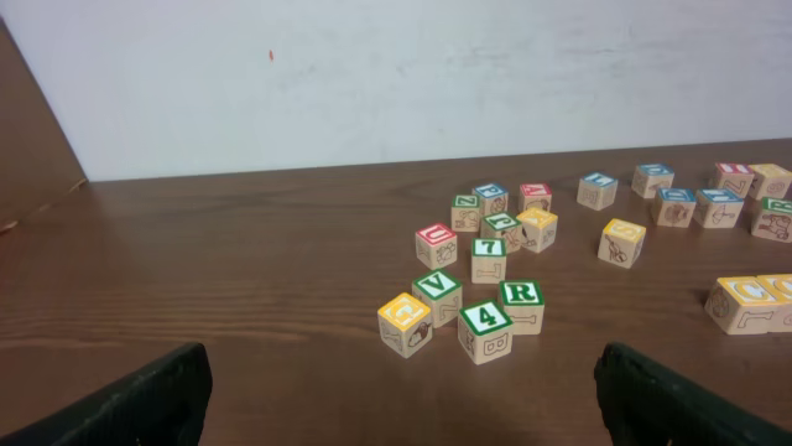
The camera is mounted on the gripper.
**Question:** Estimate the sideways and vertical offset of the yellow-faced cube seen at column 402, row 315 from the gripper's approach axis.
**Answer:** right: 0.1 in and down: 4.7 in

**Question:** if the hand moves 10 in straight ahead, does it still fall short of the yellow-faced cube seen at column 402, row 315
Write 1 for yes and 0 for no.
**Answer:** 0

